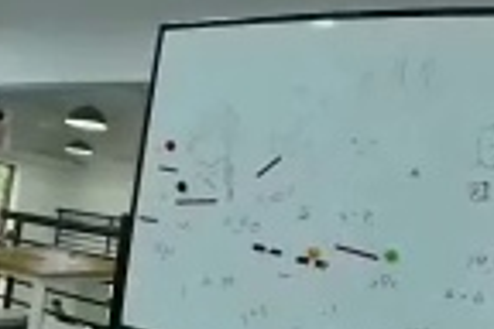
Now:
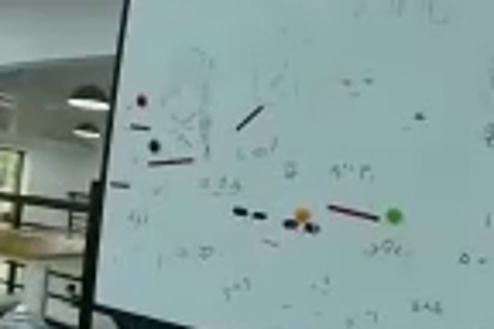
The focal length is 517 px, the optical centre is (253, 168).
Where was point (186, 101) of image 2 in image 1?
[212, 148]
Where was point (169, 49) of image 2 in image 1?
[197, 101]
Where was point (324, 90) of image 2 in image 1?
[334, 147]
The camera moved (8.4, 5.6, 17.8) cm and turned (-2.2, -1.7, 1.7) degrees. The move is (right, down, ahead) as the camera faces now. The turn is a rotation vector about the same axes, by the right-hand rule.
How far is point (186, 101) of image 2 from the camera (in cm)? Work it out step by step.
Same point in image 1: (212, 148)
Lens distortion: small
Corrected for the turn = (212, 148) rotated by (2.2, 1.7, -1.7) degrees = (226, 129)
Parallax in x = 226 - 186 = 40 px
Pixels from centre = 226 - 253 = -27 px
Depth = (focal length × move right - pixels from centre × move ahead) / parallax = (517 × 8.4 - (-27) × 17.8) / 40 = (4342.8 - (-480.6)) / 40 = 4823.4 / 40 = 120.6 cm
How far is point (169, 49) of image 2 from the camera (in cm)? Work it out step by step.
Same point in image 1: (197, 101)
Lens distortion: small
Corrected for the turn = (197, 101) rotated by (2.2, 1.7, -1.7) degrees = (210, 82)
Parallax in x = 210 - 169 = 41 px
Pixels from centre = 210 - 253 = -43 px
Depth = (focal length × move right - pixels from centre × move ahead) / parallax = (517 × 8.4 - (-43) × 17.8) / 41 = (4342.8 - (-765.4)) / 41 = 5108.2 / 41 = 124.6 cm
